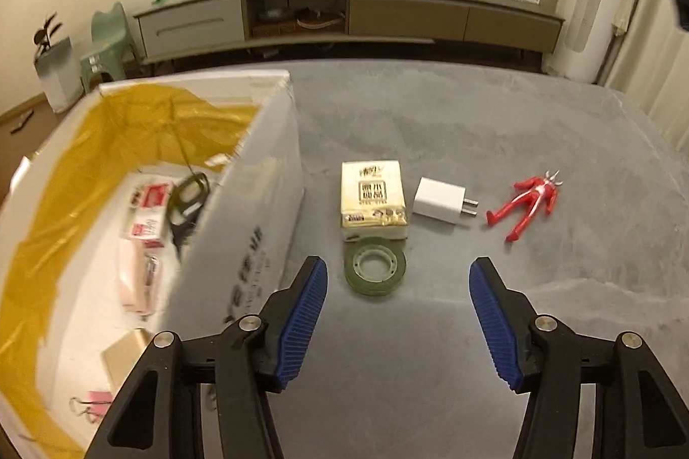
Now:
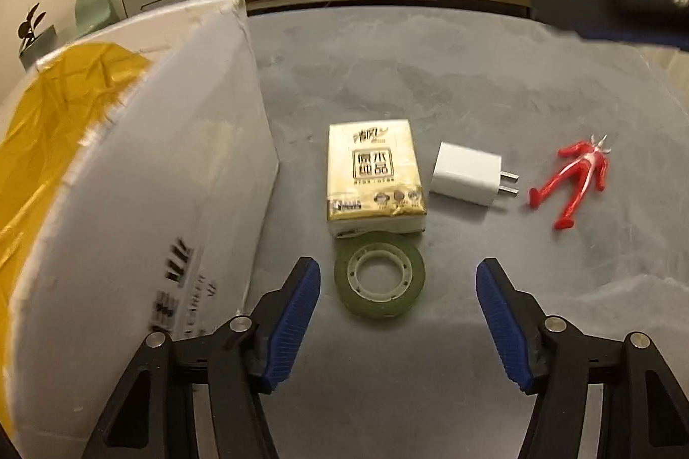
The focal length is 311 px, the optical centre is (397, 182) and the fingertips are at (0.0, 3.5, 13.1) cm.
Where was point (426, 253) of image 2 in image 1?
[408, 254]
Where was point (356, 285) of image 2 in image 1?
[359, 271]
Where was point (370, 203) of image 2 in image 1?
[370, 217]
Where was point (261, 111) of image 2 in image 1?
[297, 152]
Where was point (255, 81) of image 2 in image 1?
[295, 132]
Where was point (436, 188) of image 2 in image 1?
[416, 210]
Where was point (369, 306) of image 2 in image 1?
[367, 285]
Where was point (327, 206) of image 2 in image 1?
[340, 218]
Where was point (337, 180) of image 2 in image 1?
[347, 201]
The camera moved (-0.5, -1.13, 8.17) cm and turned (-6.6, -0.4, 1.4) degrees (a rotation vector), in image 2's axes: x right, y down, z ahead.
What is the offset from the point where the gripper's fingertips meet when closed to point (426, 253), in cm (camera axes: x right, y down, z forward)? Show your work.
Same point in image 1: (408, 254)
Lens distortion: small
Corrected for the turn = (408, 254) rotated by (6.6, 0.4, -1.4) degrees = (411, 217)
Parallax in y = 217 - 253 = -36 px
Pixels from centre = 217 - 182 = 35 px
Depth = (focal length * move down - pixels from centre * move ahead) / parallax = (311 * (-1.13) - 35 * 8.17) / (-36) = (-351.43 - 285.95) / (-36) = -637.38 / (-36) = 17.7 cm
Right of the camera ≈ 1.7 cm
Down from the camera ≈ 4.2 cm
Offset = (right, down, depth) - fingertips = (1.7, 4.2, 17.7) - (0.0, 3.5, 13.1) = (1.7, 0.7, 4.6) cm
Is that point where the fingertips would close? no
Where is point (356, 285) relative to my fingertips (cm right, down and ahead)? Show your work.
Same point in image 1: (359, 271)
Lens distortion: small
Corrected for the turn = (359, 271) rotated by (6.6, 0.4, -1.4) degrees = (364, 234)
Parallax in y = 234 - 285 = -51 px
Pixels from centre = 234 - 182 = 52 px
Depth = (focal length * move down - pixels from centre * move ahead) / parallax = (311 * (-1.13) - 52 * 8.17) / (-51) = (-351.43 - 424.84) / (-51) = -776.27 / (-51) = 15.2 cm
Right of the camera ≈ -2.1 cm
Down from the camera ≈ 5.3 cm
Offset = (right, down, depth) - fingertips = (-2.1, 5.3, 15.2) - (0.0, 3.5, 13.1) = (-2.1, 1.8, 2.1) cm
Is that point where the fingertips would close? no
